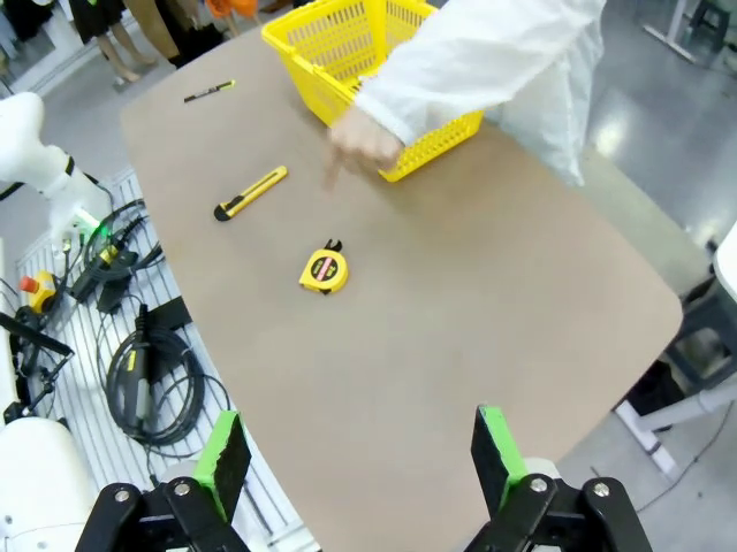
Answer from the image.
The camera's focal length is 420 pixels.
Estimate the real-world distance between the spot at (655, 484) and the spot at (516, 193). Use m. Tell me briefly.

Roughly 1.220 metres in a straight line.

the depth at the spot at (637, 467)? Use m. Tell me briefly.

It's about 1.110 metres away.

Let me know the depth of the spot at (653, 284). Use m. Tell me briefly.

I'd say 0.464 metres.

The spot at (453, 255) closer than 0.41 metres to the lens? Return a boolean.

false

